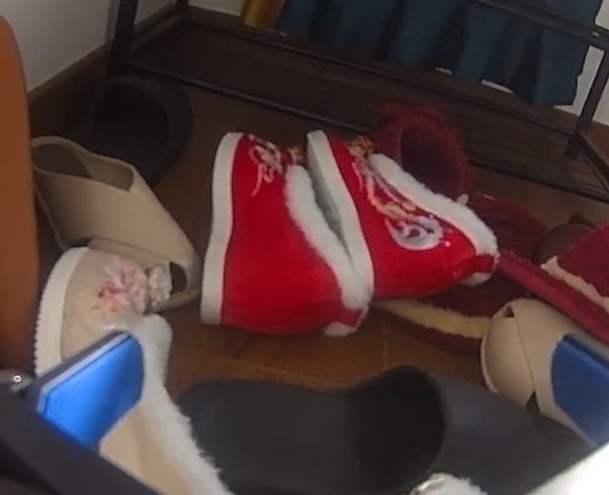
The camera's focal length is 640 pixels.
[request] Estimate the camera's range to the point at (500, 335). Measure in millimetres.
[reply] Maybe 487 mm.
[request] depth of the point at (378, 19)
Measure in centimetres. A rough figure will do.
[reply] Estimated at 102 cm.
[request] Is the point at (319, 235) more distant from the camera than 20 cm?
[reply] yep
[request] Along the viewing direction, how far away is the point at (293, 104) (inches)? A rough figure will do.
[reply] It's 32 in away.
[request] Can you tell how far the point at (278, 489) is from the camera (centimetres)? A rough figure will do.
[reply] Close to 35 cm.
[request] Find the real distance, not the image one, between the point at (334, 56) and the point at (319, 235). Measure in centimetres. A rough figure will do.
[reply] Approximately 62 cm.
